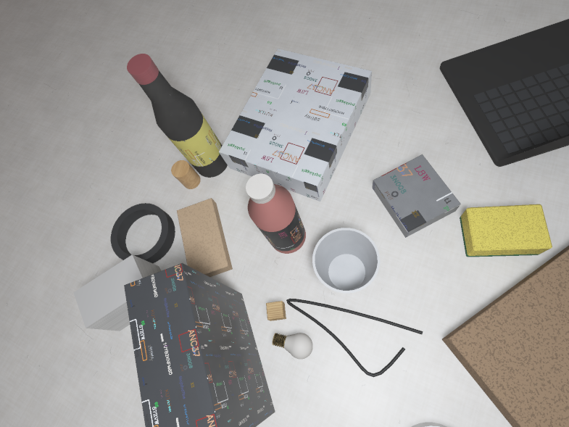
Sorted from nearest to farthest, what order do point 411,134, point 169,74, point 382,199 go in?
point 382,199 < point 411,134 < point 169,74

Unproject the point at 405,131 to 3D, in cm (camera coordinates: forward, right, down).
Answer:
(58.0, 19.4, -13.1)

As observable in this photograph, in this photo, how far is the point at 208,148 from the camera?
1.795ft

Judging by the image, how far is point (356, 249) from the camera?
50.0cm

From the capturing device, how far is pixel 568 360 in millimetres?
402

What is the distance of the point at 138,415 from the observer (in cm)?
50.0

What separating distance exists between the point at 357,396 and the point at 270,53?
59.6 centimetres

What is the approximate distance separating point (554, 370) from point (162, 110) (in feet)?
1.812

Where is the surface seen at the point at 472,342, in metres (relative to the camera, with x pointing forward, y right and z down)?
(0.425, 0.221, 0.152)

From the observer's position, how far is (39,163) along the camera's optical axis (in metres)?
0.694

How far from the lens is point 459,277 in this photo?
0.489 m

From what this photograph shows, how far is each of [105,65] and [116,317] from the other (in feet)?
1.766

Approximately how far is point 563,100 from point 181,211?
1.978 ft

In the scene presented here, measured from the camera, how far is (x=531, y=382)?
401 millimetres

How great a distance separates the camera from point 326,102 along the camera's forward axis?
1.831 ft

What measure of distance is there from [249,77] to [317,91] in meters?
0.172

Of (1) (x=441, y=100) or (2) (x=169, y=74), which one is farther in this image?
(2) (x=169, y=74)

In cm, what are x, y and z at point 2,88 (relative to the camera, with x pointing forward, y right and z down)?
(78.8, -61.3, -27.1)

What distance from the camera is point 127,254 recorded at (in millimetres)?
564

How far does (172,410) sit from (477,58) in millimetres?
651

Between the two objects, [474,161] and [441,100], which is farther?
[441,100]

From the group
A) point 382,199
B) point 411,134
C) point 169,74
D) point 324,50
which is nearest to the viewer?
point 382,199
